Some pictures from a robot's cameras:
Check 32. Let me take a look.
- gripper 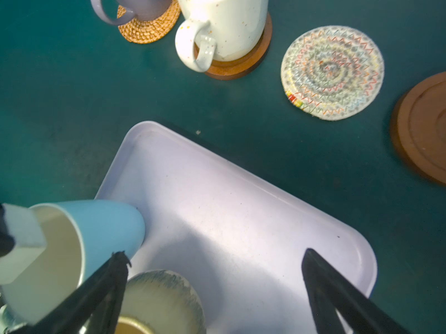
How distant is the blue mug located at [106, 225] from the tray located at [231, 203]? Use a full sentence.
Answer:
As the crow flies, the tray located at [231, 203] to the blue mug located at [106, 225] is 12.9 centimetres.
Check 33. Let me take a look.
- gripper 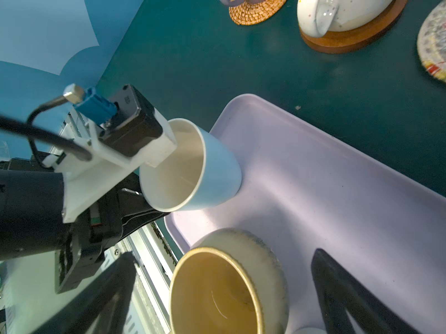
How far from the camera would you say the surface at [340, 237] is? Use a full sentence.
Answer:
The depth of the surface at [340, 237] is 19.4 centimetres.
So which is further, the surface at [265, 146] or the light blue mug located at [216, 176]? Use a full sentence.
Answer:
Between the surface at [265, 146] and the light blue mug located at [216, 176], the one lying at greater depth is the surface at [265, 146].
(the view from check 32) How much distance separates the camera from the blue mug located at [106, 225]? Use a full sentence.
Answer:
The estimated depth of the blue mug located at [106, 225] from the camera is 16.3 centimetres.
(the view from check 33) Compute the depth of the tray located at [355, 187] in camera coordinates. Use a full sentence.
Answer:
The camera sees the tray located at [355, 187] at a depth of 19.4 centimetres.
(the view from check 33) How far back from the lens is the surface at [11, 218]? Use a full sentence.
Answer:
The image puts the surface at [11, 218] at a depth of 11.0 centimetres.
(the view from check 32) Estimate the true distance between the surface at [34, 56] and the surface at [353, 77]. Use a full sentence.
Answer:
A string stretched from the surface at [34, 56] to the surface at [353, 77] would measure 48.8 centimetres.
